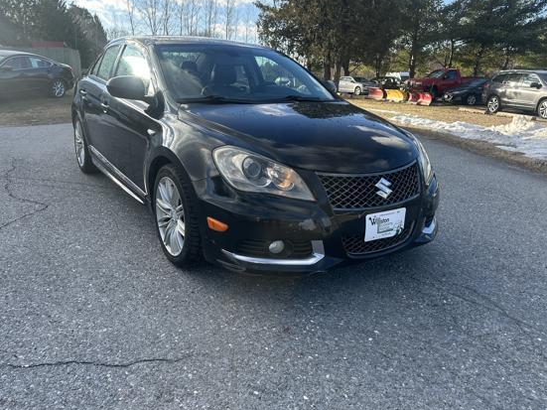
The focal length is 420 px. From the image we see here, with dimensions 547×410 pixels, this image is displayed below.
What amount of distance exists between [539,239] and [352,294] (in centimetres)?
230

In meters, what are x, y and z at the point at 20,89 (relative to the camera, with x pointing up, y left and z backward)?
(3.35, 7.37, -12.25)

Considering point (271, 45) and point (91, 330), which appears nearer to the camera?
point (91, 330)

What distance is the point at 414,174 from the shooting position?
2.88 m

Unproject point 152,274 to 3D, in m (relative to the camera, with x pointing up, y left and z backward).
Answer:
(-0.49, 0.86, -3.01)

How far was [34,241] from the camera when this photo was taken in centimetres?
342

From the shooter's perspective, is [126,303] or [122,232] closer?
[126,303]

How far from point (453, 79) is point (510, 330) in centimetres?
2373

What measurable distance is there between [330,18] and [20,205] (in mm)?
25923

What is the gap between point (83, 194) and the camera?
182 inches

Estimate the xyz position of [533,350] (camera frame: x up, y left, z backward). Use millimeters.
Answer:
(-822, -1466, -2418)

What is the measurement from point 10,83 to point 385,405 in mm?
13340

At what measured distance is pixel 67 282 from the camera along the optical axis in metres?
2.84

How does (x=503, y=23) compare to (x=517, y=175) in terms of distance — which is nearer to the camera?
(x=517, y=175)

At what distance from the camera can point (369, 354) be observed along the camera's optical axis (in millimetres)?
2302

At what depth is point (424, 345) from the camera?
239cm

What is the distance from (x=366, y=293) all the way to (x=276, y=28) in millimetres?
30513

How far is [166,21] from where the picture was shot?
38324 millimetres

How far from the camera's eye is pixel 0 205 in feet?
13.7

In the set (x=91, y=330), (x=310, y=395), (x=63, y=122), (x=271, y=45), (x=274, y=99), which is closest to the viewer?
(x=310, y=395)

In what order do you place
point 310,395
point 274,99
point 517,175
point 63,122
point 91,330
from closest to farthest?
1. point 310,395
2. point 91,330
3. point 274,99
4. point 517,175
5. point 63,122

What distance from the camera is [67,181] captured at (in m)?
5.08

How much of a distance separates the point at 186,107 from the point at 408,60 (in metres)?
45.5
